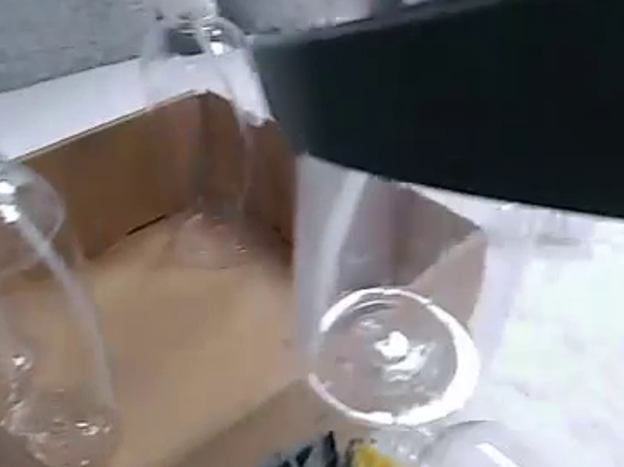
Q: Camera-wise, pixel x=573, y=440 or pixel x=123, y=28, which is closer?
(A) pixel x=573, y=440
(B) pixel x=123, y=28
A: A
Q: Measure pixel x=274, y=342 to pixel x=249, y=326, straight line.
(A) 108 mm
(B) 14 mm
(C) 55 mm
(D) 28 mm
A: B
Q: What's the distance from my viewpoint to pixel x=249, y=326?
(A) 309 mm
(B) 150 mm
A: A
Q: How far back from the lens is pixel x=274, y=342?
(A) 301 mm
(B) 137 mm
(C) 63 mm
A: A
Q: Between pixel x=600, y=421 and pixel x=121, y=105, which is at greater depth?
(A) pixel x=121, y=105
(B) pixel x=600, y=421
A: A
